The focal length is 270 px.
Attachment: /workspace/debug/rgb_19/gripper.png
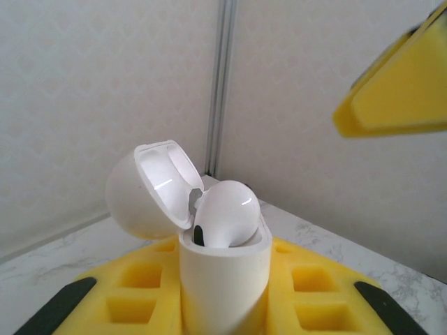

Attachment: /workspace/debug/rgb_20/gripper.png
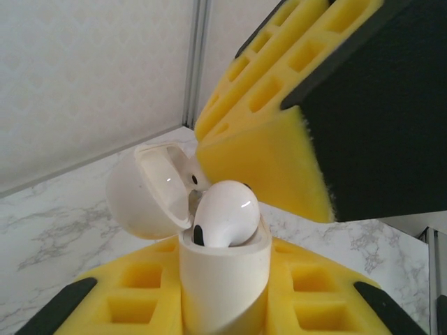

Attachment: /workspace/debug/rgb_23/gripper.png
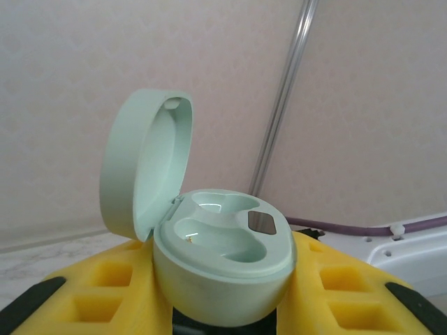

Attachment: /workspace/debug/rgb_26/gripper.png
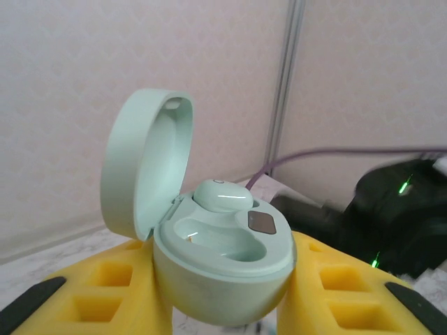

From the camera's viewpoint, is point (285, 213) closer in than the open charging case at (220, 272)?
No

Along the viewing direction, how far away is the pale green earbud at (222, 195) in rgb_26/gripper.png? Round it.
0.09 m

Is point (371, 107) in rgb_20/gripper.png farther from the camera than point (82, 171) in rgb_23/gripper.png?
No

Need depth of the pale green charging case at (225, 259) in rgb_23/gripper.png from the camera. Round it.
0.06 m

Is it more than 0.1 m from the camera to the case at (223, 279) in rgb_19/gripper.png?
No

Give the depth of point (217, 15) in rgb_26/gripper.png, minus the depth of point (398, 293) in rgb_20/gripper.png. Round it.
0.20 m

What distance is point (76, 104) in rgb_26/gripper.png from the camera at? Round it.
0.54 m

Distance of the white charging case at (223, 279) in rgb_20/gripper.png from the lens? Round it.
0.05 m

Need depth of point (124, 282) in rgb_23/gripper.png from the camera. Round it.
0.07 m

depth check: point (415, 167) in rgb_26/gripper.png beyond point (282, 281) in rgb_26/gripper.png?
Yes

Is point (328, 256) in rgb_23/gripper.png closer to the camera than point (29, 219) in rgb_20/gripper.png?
Yes

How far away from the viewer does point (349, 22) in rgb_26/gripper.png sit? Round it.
0.73 m

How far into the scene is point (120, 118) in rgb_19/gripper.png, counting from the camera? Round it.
0.61 m

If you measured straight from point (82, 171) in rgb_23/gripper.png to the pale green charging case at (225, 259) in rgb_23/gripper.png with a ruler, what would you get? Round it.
0.65 m

